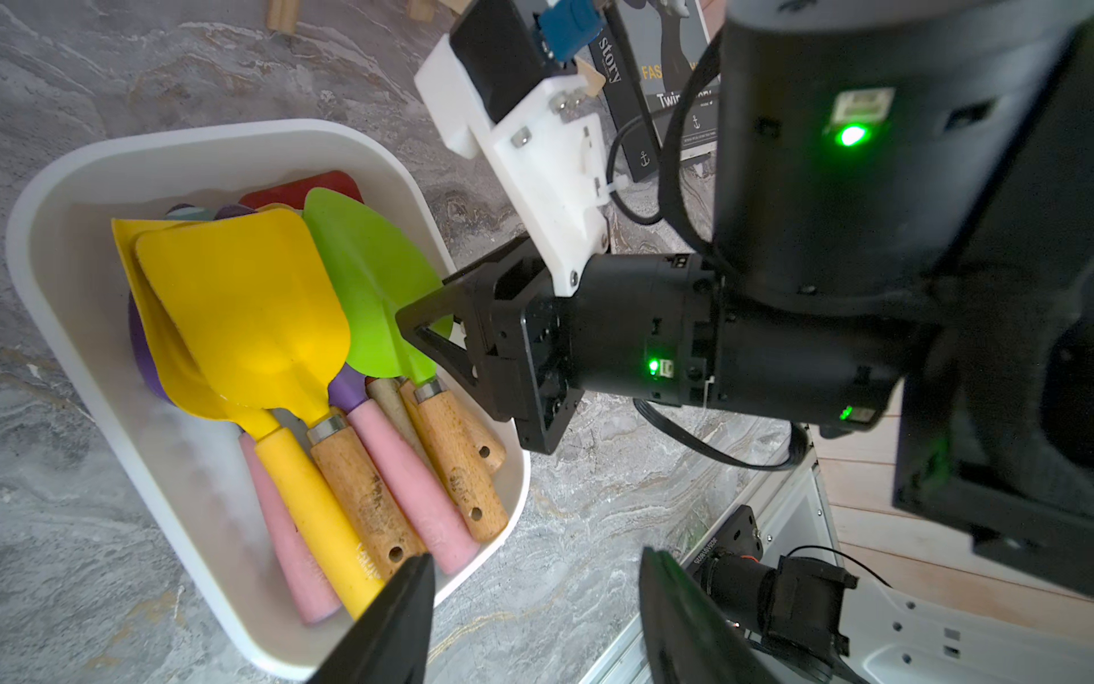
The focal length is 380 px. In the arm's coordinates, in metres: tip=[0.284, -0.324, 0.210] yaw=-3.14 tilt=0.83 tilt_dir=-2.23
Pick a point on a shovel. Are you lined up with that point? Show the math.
Shovel: at (382, 274)
Spot straight below the gripper: (396, 485)
Offset right in the picture ≈ -0.018 m
Offset up in the picture ≈ 0.101 m
Picture right, in the arm's axes = (cos(yaw), sin(yaw)) = (cos(-3.14), sin(-3.14)) = (-1.000, -0.002)
Picture up, in the arm's axes = (-sin(yaw), cos(yaw)) = (0.002, -1.000)
Move = offset right * picture right + offset up * picture up = -0.018 * (-1.000, -0.002) + 0.101 * (0.002, -1.000) = (0.018, -0.101) m
Goal = tip + move = (0.284, -0.324) + (0.018, -0.101) = (0.302, -0.425) m
Distance to move = sqrt(0.018^2 + (-0.101)^2) = 0.103 m
Lined up (within 0.02 m)? 0.103 >= 0.02, so no
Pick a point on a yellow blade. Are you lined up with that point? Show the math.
Yellow blade: at (237, 276)
Spot straight below the gripper: (396, 485)
Offset right in the picture ≈ -0.076 m
Offset up in the picture ≈ 0.093 m
Picture right, in the arm's axes = (cos(yaw), sin(yaw)) = (cos(-3.14), sin(-3.14)) = (-1.000, -0.002)
Picture up, in the arm's axes = (-sin(yaw), cos(yaw)) = (0.002, -1.000)
Move = offset right * picture right + offset up * picture up = -0.076 * (-1.000, -0.002) + 0.093 * (0.002, -1.000) = (0.076, -0.093) m
Goal = tip + move = (0.284, -0.324) + (0.076, -0.093) = (0.360, -0.417) m
Distance to move = sqrt(0.076^2 + (-0.093)^2) = 0.120 m
Lined up (within 0.02 m)? 0.120 >= 0.02, so no
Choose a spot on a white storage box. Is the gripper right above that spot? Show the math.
White storage box: at (127, 176)
Spot straight below the gripper: (396, 485)
Offset right in the picture ≈ -0.115 m
Offset up in the picture ≈ 0.126 m
Picture right, in the arm's axes = (cos(yaw), sin(yaw)) = (cos(-3.14), sin(-3.14)) = (-1.000, -0.002)
Picture up, in the arm's axes = (-sin(yaw), cos(yaw)) = (0.002, -1.000)
Move = offset right * picture right + offset up * picture up = -0.115 * (-1.000, -0.002) + 0.126 * (0.002, -1.000) = (0.115, -0.126) m
Goal = tip + move = (0.284, -0.324) + (0.115, -0.126) = (0.399, -0.450) m
Distance to move = sqrt(0.115^2 + (-0.126)^2) = 0.171 m
Lined up (within 0.02 m)? 0.171 >= 0.02, so no
